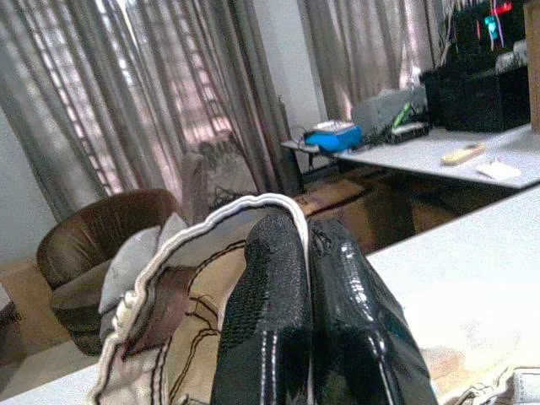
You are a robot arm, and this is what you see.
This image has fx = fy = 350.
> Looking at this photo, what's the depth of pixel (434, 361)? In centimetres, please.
35.7
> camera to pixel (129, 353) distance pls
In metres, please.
0.115
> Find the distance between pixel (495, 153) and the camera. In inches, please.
36.1
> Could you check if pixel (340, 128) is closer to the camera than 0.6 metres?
No.
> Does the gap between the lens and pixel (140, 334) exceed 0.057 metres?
Yes.
